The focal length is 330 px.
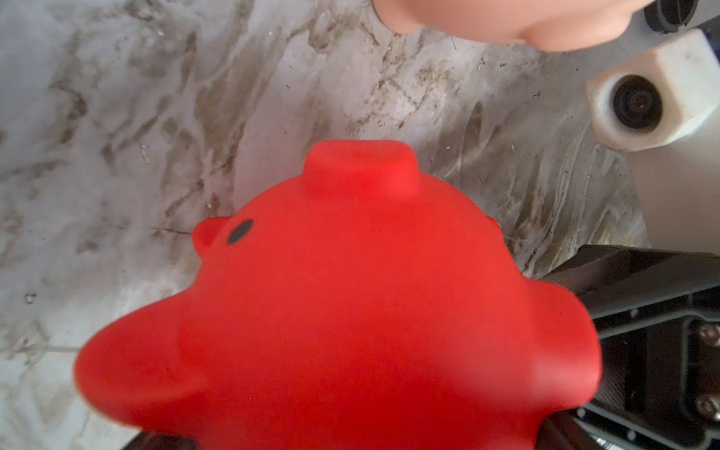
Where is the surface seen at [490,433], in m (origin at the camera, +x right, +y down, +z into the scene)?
(0.026, 0.039, 0.067)

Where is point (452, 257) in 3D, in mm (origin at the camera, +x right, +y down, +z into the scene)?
(20, 6, 70)

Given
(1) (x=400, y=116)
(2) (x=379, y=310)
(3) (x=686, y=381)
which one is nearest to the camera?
(2) (x=379, y=310)

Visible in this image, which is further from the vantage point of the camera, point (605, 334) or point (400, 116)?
point (400, 116)

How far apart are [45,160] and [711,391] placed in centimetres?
22.4

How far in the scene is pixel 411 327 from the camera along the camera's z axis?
6.4 centimetres

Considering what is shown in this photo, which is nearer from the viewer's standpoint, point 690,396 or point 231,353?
point 231,353

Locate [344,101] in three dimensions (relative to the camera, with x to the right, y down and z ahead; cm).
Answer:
(-0.6, -4.9, 14.2)

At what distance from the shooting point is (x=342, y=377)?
63mm

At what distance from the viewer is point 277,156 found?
13.8 cm

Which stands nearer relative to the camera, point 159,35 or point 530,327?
point 530,327

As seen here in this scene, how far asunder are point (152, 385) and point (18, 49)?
112 mm

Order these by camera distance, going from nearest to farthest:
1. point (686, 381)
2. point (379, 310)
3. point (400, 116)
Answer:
point (379, 310)
point (686, 381)
point (400, 116)

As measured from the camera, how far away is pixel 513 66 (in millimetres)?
166

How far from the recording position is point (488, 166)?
174mm

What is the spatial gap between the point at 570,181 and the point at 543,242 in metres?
0.037

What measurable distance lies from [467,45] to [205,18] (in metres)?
0.112

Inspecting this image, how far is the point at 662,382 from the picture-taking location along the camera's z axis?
10.7 cm

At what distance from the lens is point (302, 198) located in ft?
0.262

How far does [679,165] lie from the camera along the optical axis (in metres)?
0.124

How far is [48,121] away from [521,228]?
0.705 feet

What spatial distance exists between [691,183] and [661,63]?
0.044 meters

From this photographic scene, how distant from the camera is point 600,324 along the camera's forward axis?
106 mm
